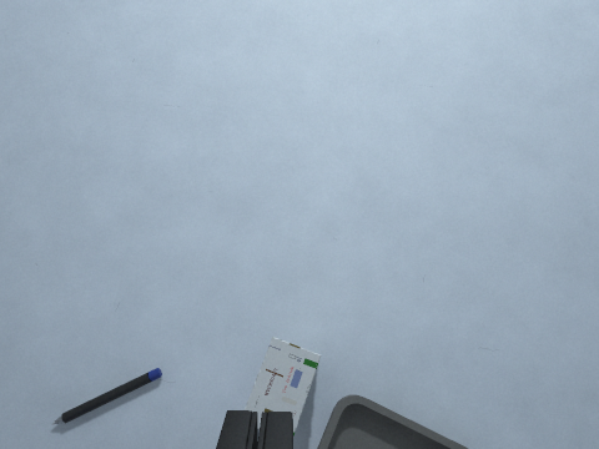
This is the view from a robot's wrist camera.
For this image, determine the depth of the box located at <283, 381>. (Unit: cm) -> 32.7 centimetres
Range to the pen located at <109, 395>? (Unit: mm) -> 399 millimetres
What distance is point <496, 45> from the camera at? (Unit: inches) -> 21.7 inches
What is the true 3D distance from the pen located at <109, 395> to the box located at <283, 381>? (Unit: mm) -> 189 millimetres
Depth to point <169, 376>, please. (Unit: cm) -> 41.3 centimetres
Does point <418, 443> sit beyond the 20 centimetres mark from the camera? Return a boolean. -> True
